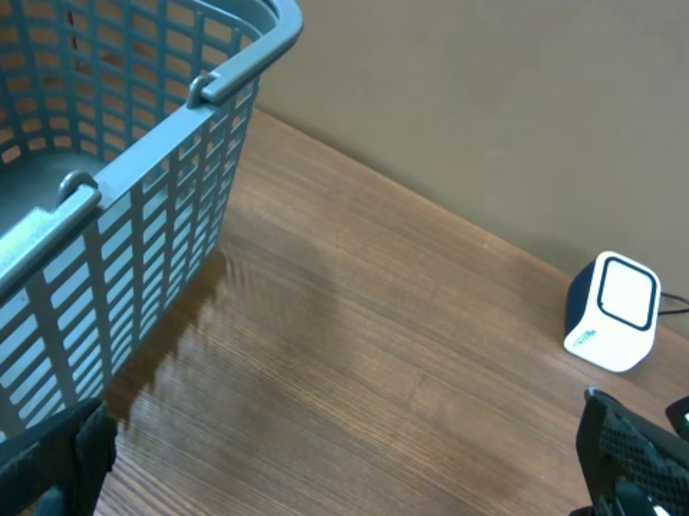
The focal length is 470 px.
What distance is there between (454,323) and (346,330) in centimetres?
13.9

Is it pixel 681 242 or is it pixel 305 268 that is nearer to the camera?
pixel 305 268

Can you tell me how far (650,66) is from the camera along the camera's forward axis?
1.631 feet

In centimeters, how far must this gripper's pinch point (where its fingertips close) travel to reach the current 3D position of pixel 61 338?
21.8

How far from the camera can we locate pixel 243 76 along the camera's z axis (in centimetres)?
27.3

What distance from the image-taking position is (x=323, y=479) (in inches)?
16.09

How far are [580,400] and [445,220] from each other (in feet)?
0.968

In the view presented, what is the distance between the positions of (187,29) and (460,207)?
456mm

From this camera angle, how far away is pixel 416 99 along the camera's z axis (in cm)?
63.5

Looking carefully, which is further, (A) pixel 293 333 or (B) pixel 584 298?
(B) pixel 584 298

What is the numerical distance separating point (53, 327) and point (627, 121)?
60.1cm

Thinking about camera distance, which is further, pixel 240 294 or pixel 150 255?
pixel 240 294

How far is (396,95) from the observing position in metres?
0.644

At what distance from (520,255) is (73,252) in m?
0.598

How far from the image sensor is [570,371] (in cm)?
56.1

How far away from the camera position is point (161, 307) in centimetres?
41.4

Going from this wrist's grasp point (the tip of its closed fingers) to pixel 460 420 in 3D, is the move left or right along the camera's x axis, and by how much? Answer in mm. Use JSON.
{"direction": "right", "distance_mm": 121}

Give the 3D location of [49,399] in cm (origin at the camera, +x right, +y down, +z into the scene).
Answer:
(-17.6, 8.4, 27.6)

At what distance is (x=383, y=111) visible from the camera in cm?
66.6

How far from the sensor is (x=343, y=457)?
0.425m

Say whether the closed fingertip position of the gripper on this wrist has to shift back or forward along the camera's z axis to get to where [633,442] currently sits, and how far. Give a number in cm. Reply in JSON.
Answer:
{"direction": "back", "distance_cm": 1.9}

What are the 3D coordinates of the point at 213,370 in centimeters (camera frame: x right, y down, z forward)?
(-12.6, 10.8, 44.6)

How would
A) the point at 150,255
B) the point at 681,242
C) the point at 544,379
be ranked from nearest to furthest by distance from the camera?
1. the point at 150,255
2. the point at 544,379
3. the point at 681,242

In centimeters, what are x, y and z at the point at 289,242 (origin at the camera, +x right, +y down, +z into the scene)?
(-6.8, -1.8, 57.5)

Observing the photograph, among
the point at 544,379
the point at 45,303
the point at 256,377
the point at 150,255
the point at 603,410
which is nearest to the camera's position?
the point at 603,410

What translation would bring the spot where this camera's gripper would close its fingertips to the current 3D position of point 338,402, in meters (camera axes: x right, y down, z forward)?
(-0.006, 0.108, 0.363)

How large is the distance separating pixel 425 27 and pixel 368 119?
15.3cm
